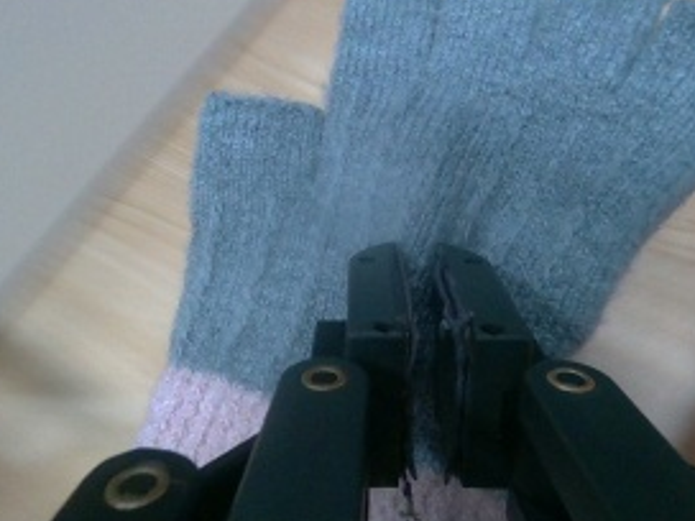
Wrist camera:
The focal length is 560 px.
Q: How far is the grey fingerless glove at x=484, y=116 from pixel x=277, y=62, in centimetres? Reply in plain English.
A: Pixel x=277, y=62 lies at a distance from the grey fingerless glove at x=484, y=116 of about 18.9 centimetres.
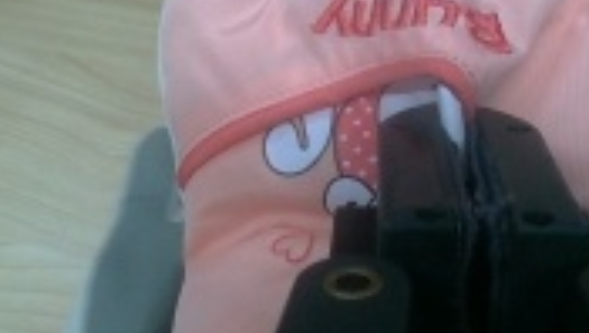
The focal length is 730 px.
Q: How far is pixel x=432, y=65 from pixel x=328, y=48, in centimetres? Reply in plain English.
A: Pixel x=328, y=48 lies at a distance from pixel x=432, y=65 of about 2.1 centimetres.
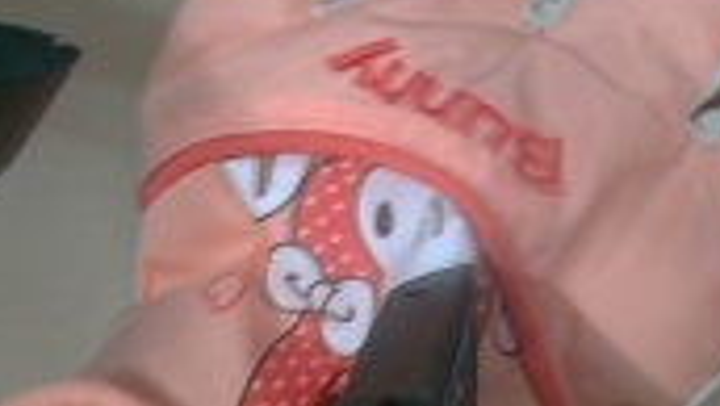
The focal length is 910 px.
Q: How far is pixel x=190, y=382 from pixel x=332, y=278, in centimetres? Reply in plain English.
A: Pixel x=332, y=278 lies at a distance from pixel x=190, y=382 of about 1.8 centimetres.
